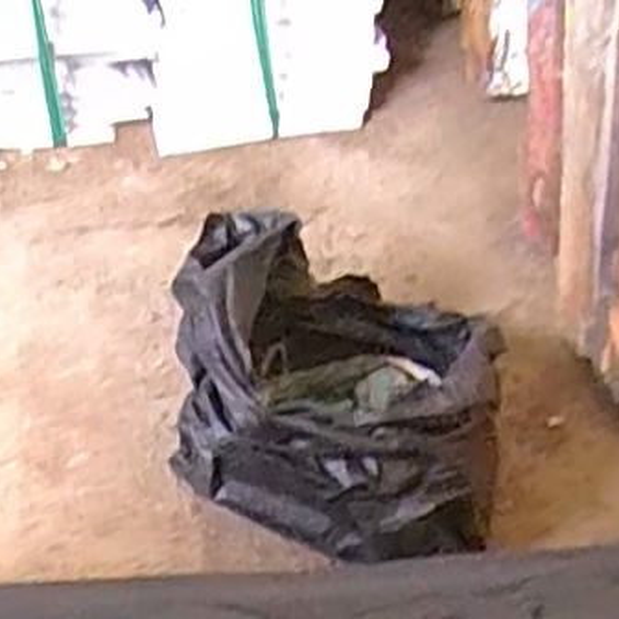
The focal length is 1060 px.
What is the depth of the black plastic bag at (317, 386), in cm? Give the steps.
Opposite edges: (293, 214), (293, 541)
Real size ≈ 16.8 cm
Size in the image = 541 − 214 = 327 px
Depth = focal length × real size ÷ size in the image = 1060 × 16.8 ÷ 327 = 54.5 cm
